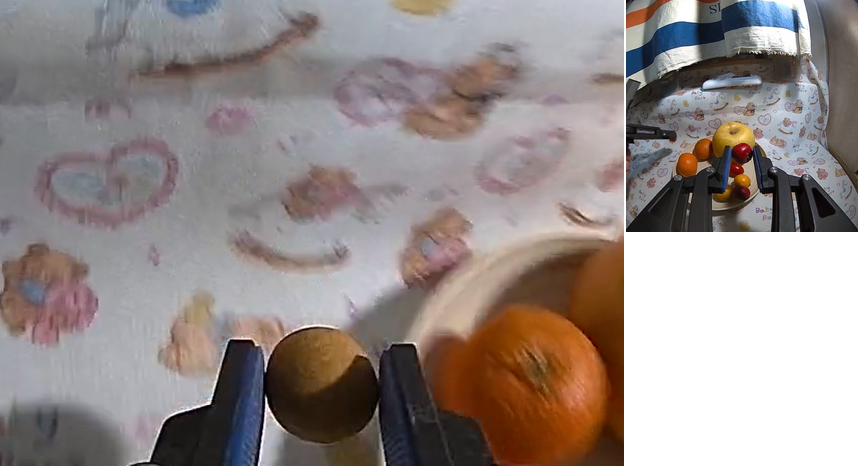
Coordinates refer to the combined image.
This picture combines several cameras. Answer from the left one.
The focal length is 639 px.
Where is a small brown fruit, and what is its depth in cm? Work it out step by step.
Location: (320, 383)
Endpoints: (302, 328), (340, 441)
Apparent size = sqrt((340 - 302)**2 + (441 - 328)**2) = 119 px
Physical size ~ 2.4 cm
Depth = focal length * physical size / apparent size = 639 * 2.4 / 119 = 12.9 cm
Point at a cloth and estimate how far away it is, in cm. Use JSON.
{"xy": [132, 4], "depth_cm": 11.4}
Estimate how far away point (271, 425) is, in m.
0.181
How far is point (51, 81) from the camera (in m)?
0.123
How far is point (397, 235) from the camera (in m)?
0.214
